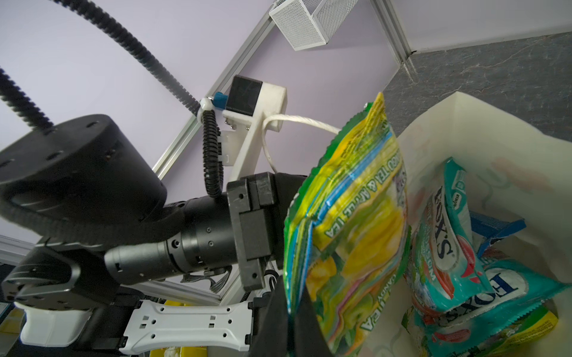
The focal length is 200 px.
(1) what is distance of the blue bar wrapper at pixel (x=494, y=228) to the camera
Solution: 233mm.
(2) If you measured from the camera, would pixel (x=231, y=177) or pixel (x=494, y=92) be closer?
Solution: Pixel (x=231, y=177).
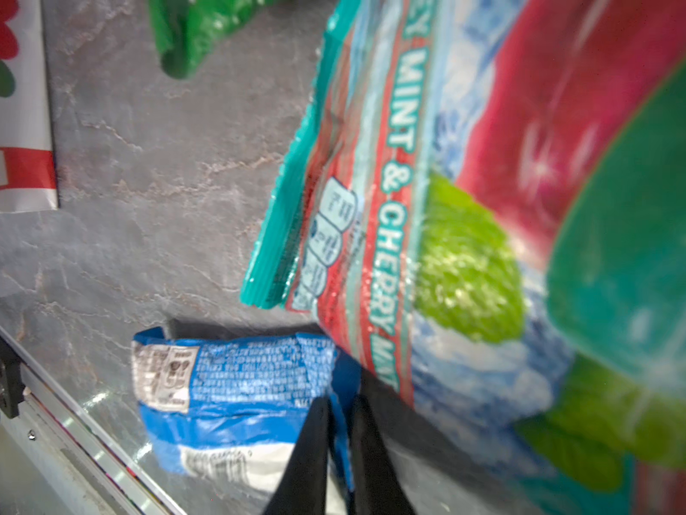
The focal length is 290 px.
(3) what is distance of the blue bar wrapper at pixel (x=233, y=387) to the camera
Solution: 108mm.
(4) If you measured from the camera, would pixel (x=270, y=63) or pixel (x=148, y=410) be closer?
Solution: Pixel (x=270, y=63).
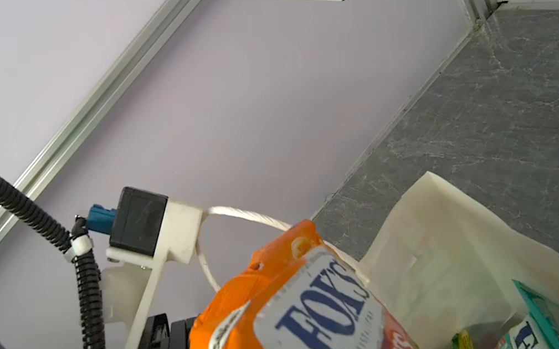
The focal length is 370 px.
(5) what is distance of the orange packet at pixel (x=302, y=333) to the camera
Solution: 95mm.
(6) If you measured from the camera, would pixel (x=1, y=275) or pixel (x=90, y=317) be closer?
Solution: Pixel (x=90, y=317).
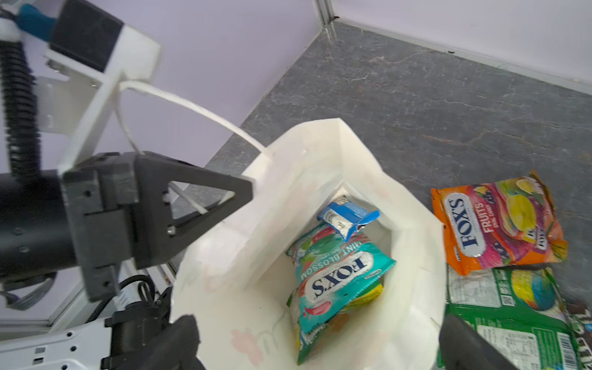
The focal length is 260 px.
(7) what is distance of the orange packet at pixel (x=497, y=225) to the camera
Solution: 338mm.
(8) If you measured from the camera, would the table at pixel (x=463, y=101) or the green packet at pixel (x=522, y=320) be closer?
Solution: The green packet.
